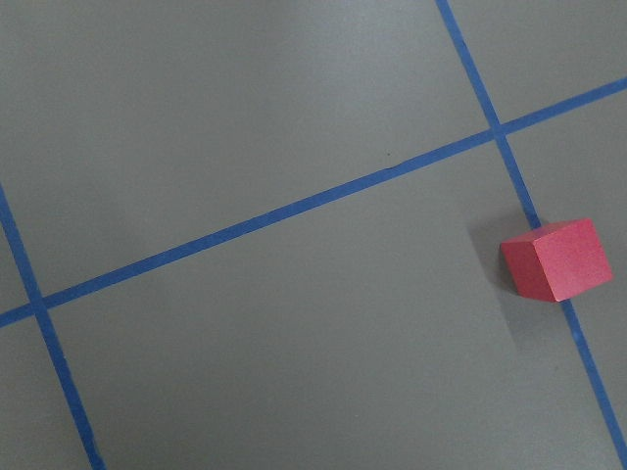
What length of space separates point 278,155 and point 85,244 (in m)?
0.169

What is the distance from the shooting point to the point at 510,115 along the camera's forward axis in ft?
1.286

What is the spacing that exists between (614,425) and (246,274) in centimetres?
33.7

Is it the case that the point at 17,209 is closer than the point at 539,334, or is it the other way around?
the point at 17,209

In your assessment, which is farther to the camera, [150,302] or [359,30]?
[359,30]

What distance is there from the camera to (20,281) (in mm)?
355

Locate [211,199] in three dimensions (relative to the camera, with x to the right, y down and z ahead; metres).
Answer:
(-0.083, -0.031, 0.370)

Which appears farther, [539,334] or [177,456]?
[539,334]

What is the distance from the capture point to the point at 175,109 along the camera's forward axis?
37.1cm

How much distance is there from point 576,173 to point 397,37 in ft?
0.638

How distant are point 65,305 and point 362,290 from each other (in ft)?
0.777

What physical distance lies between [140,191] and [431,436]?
1.015ft

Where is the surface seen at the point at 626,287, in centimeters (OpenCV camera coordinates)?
(27.1, 4.4, 39.2)

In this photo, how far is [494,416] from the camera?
377mm

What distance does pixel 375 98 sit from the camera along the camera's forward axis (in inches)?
15.11

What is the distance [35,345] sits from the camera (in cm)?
35.4

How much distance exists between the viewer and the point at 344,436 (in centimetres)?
36.8

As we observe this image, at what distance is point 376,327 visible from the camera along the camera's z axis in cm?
37.4

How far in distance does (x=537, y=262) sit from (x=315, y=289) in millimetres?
170

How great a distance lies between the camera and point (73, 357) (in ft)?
1.166

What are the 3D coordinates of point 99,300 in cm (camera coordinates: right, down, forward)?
(-16.9, 5.0, 35.9)
